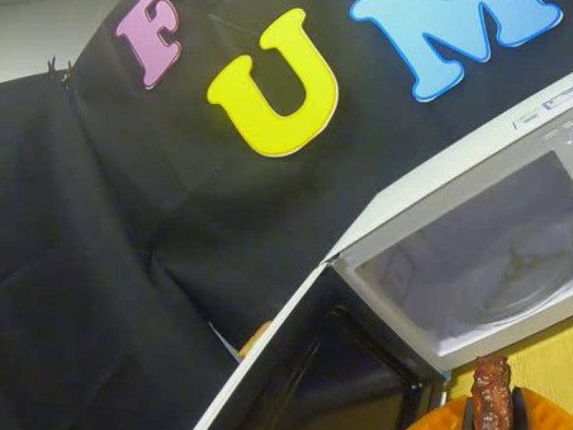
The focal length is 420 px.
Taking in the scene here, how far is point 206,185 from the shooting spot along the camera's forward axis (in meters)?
1.041

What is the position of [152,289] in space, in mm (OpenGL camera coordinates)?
(-385, -211, -1082)

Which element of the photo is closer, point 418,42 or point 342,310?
point 342,310

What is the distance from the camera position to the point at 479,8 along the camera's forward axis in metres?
0.641

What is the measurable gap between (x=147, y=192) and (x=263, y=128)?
1.333 feet

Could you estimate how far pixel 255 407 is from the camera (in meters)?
0.267

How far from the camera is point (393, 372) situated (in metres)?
0.423

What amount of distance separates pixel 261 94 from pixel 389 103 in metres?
0.304

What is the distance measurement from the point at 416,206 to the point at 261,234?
65.5 centimetres

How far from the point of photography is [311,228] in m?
0.947

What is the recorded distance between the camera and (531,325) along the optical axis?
393 millimetres

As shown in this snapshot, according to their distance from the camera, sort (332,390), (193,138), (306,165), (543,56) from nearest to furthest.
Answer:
(332,390) → (543,56) → (306,165) → (193,138)

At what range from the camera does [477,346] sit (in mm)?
430

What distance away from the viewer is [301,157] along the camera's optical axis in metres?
0.913

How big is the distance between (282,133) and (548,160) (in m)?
0.674

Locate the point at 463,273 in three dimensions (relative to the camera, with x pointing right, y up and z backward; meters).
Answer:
(0.269, -0.105, -0.592)

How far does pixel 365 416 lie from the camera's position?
34.1 cm

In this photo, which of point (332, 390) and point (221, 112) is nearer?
point (332, 390)

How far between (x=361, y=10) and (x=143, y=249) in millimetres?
861

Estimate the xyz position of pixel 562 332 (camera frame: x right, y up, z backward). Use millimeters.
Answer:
(294, -156, -368)

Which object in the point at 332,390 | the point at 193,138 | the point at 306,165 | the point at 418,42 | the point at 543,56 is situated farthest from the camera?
the point at 193,138

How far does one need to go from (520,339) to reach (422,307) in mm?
134

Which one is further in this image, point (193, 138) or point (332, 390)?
point (193, 138)
